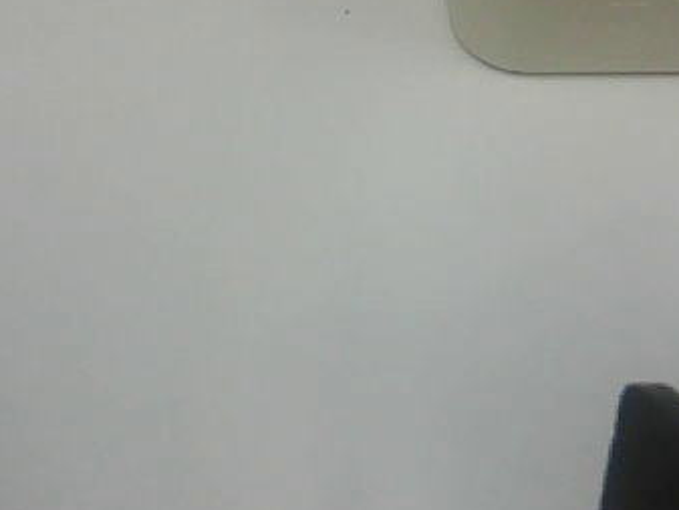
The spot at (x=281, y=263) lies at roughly 35.3 centimetres from the camera.
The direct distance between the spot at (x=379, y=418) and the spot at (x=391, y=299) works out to 4.3 centimetres.
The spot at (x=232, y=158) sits 37.1 centimetres from the camera.
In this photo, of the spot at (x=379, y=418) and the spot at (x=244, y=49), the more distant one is the spot at (x=244, y=49).
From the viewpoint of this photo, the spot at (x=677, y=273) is 36.0 centimetres away.
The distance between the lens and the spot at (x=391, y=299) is 34.9 centimetres.
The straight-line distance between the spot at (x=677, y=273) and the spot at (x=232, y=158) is 16.3 centimetres.
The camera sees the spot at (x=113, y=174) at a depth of 36.5 centimetres.
